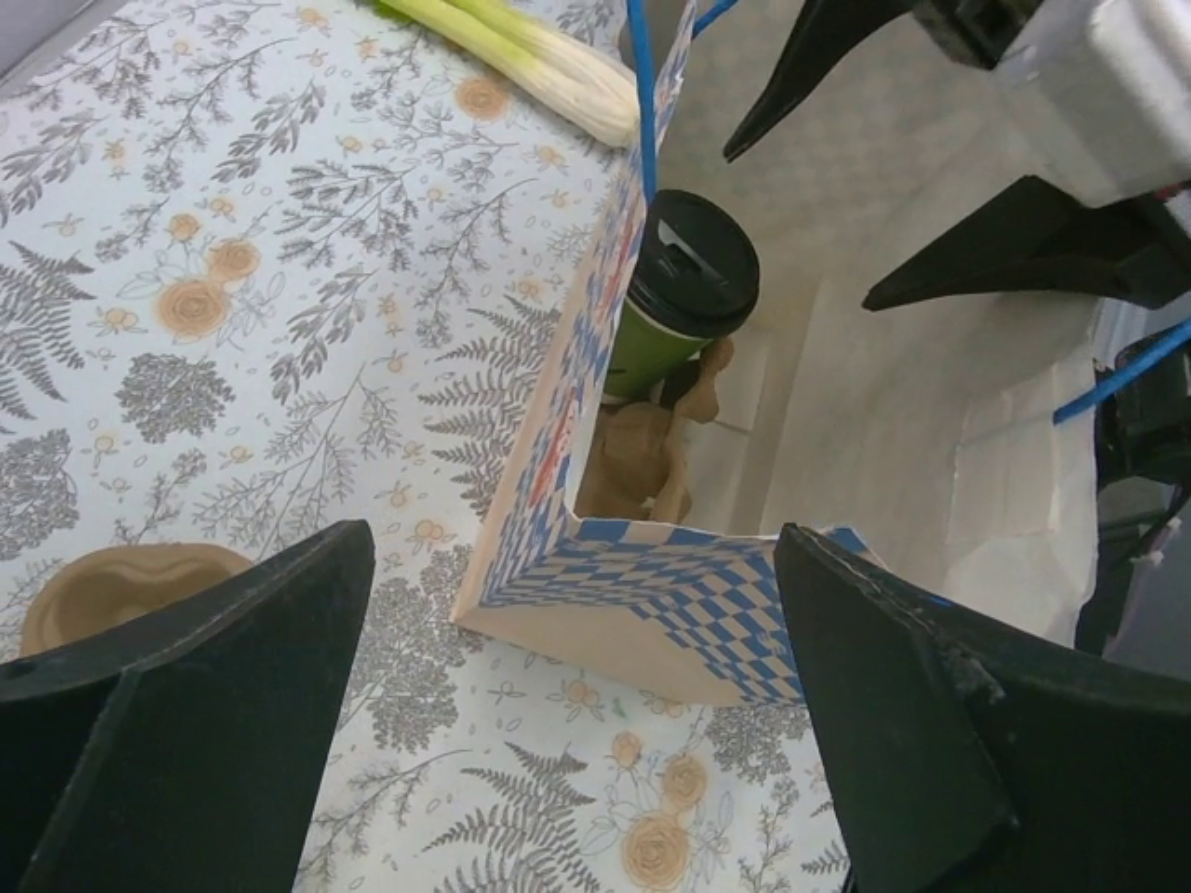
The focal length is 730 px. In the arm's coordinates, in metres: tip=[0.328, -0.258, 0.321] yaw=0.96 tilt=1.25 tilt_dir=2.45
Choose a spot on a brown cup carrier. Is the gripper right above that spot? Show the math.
Brown cup carrier: at (118, 585)
Where the gripper would land: (461, 663)
Offset right in the image ~ -0.168 m
Offset up in the image ~ 0.026 m
Image right, in the arm's axes = (cos(yaw), sin(yaw)) = (cos(0.96), sin(0.96)) = (0.574, 0.819)
Image up, in the arm's axes = (-sin(yaw), cos(yaw)) = (-0.819, 0.574)
Move = offset right * image right + offset up * image up = -0.168 * (0.574, 0.819) + 0.026 * (-0.819, 0.574) = (-0.118, -0.123) m
Goal = tip + move = (0.328, -0.258) + (-0.118, -0.123) = (0.210, -0.381) m
Length of the move = sqrt((-0.118)**2 + (-0.123)**2) = 0.170 m
Lined up (within 0.02 m)? 0.170 >= 0.02, so no
